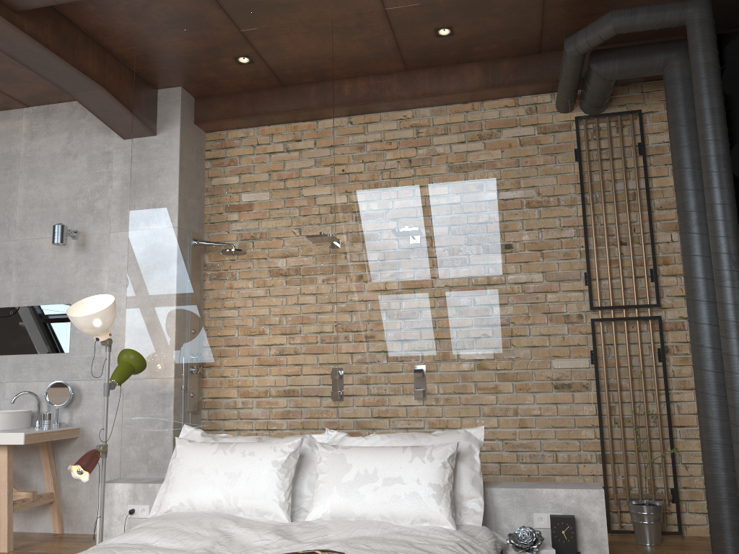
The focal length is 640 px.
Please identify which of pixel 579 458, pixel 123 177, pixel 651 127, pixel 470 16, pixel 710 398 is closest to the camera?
pixel 579 458

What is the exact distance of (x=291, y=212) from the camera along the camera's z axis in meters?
3.97

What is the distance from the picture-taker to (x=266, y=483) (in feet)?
10.2

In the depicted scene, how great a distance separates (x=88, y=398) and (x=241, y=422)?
164 cm

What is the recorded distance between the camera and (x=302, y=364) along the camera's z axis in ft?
12.5

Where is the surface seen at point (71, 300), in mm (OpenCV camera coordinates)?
(-2312, 182, 4958)

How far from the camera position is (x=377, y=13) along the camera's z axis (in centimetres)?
404

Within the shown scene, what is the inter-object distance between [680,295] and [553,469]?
1751mm

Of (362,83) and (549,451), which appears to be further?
(362,83)

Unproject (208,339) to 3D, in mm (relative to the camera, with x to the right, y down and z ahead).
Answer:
(-1001, 387, 3971)

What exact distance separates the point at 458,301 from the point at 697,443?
2.00m

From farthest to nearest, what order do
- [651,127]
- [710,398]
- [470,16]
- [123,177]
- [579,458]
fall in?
[123,177] → [651,127] → [470,16] → [710,398] → [579,458]

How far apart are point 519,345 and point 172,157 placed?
251cm

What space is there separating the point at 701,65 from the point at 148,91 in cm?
340

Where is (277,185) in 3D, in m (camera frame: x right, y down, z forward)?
(-0.58, -0.57, 4.02)

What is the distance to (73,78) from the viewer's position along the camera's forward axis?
13.8ft

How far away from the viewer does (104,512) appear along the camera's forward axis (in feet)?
12.2

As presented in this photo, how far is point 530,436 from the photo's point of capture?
11.4 feet

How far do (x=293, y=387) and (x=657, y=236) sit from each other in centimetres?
272

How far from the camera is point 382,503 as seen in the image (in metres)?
2.95

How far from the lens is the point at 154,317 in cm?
408

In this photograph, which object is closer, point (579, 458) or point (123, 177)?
point (579, 458)

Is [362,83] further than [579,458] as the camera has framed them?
Yes
